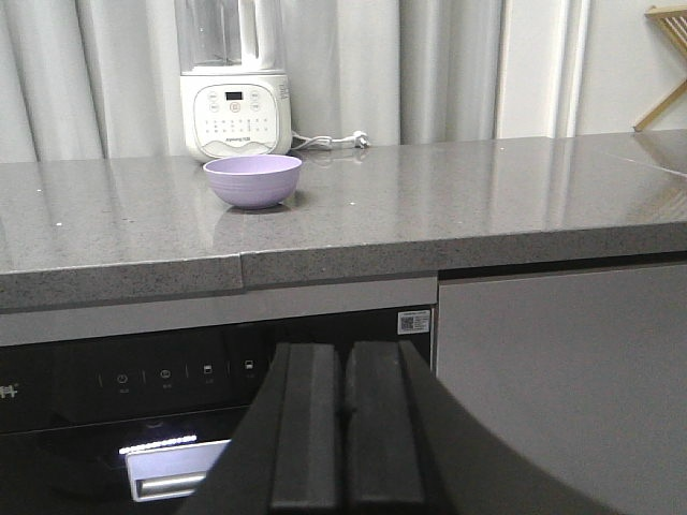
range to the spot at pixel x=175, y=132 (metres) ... 1.137
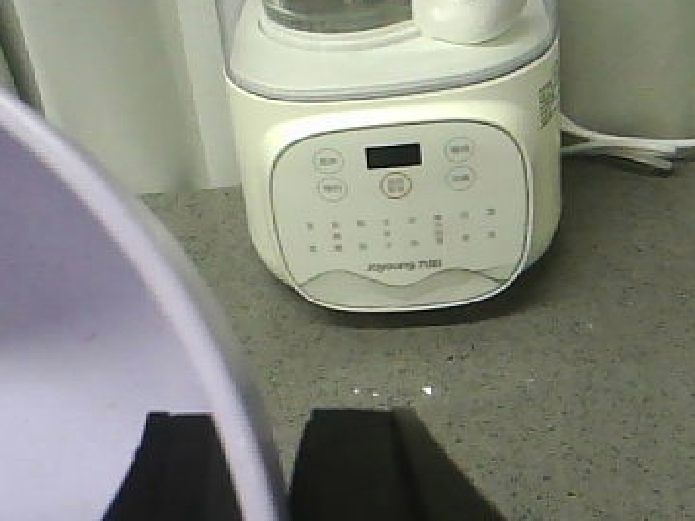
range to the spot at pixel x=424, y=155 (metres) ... 0.536
